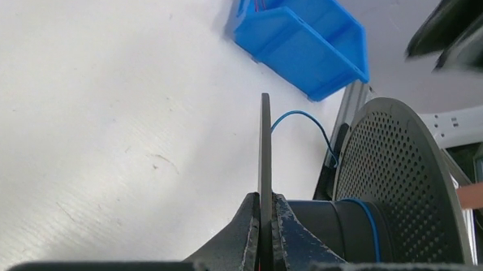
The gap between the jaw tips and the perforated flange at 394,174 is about 7.6 cm.
